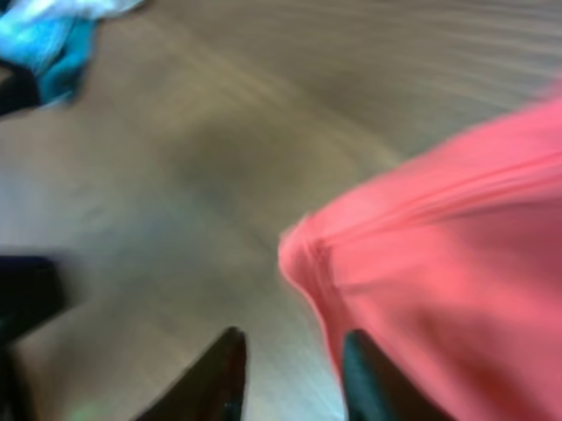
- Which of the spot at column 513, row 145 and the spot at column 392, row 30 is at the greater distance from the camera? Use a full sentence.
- From the camera's viewpoint, the farther of the spot at column 513, row 145 and the spot at column 392, row 30 is the spot at column 392, row 30.
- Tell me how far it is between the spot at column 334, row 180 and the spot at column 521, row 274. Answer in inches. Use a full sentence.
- The straight-line distance between the spot at column 334, row 180 and the spot at column 521, row 274 is 3.5 in.
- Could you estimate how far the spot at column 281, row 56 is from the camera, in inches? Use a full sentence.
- The spot at column 281, row 56 sits 8.5 in from the camera.
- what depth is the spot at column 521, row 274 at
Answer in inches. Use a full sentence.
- In this image, the depth of the spot at column 521, row 274 is roughly 5.2 in.
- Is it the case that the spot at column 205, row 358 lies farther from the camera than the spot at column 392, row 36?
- No
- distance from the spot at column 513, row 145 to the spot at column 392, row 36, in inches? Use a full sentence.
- Measured in 3D, the distance from the spot at column 513, row 145 to the spot at column 392, row 36 is 3.0 in.
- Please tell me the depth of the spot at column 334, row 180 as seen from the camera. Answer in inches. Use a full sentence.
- The scene depth at the spot at column 334, row 180 is 7.3 in.
